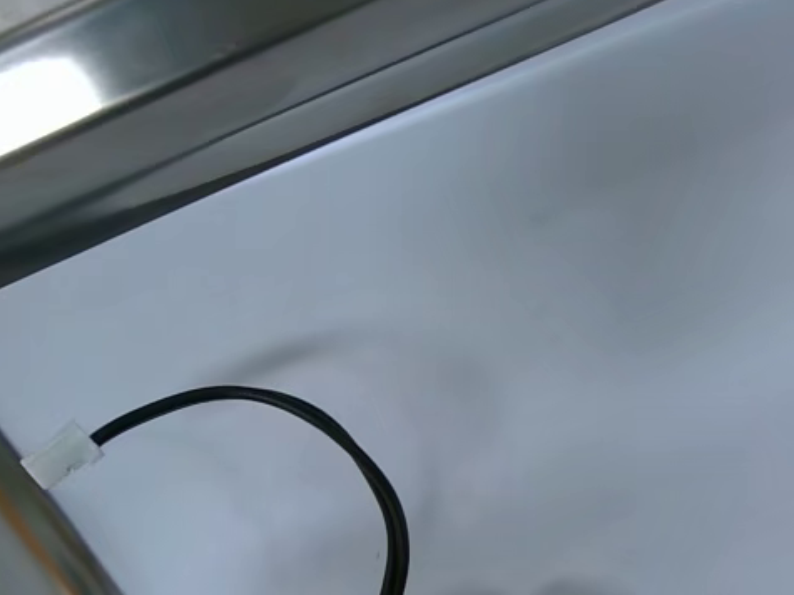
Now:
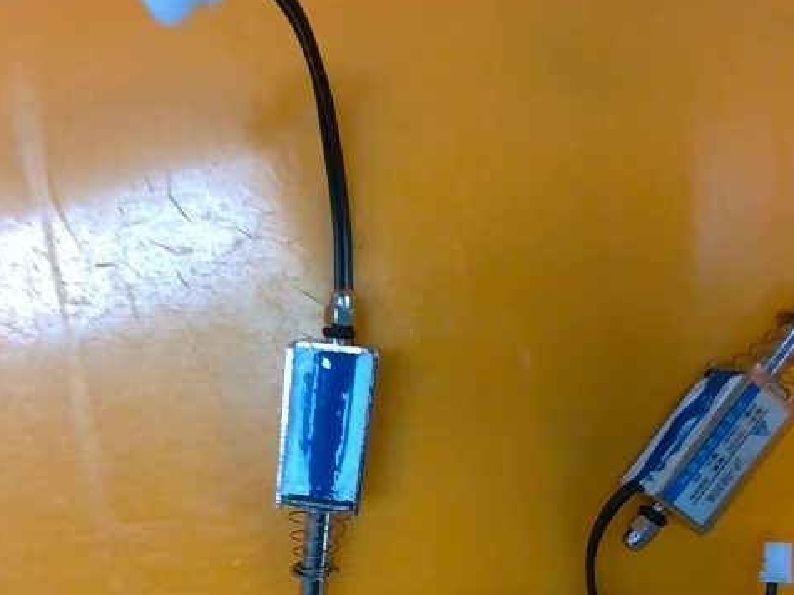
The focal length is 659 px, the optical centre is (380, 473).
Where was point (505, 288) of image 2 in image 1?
out of view
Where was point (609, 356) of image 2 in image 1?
out of view
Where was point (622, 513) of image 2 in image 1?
out of view
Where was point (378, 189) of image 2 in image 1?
out of view
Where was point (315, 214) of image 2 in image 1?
out of view
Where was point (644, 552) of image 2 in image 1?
out of view
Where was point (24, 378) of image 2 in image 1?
out of view
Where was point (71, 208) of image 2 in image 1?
out of view
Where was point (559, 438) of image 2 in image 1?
out of view
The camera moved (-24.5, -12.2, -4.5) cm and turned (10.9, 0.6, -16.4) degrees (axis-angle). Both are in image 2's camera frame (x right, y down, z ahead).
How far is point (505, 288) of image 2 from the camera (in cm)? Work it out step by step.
Same point in image 1: out of view, so can't triangulate
Depth by eye ≈ 12.5 cm
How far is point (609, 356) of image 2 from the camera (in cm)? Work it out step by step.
Same point in image 1: out of view, so can't triangulate
Depth by eye ≈ 12.8 cm
